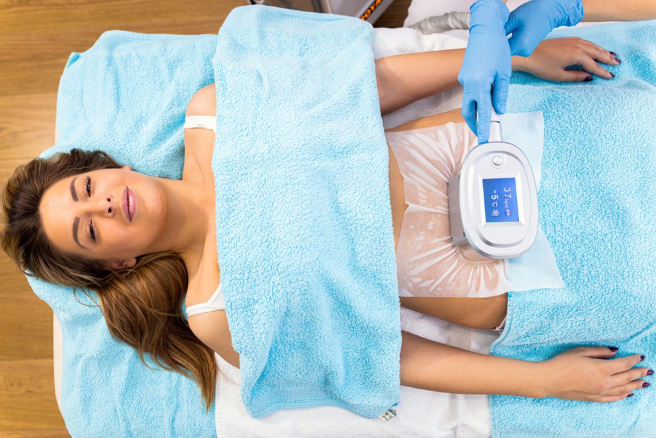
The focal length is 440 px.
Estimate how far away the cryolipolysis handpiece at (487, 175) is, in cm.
73.5
